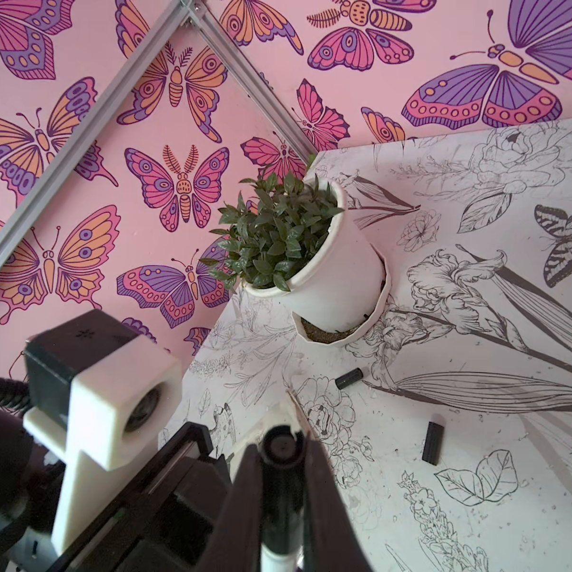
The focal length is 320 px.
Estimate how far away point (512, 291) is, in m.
0.33
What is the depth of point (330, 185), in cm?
38.6
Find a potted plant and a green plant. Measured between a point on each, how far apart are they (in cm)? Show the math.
Potted plant: pixel (334, 263), depth ≈ 35.9 cm
Green plant: pixel (277, 237), depth ≈ 36.2 cm
Gap in the image plane ≈ 6.9 cm
Depth gap = 36.2 − 35.9 = 0.3 cm
Distance = √(gap in the image plane² + depth gap²) = √(6.9² + 0.3²) = 6.9 cm
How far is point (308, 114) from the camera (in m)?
0.71
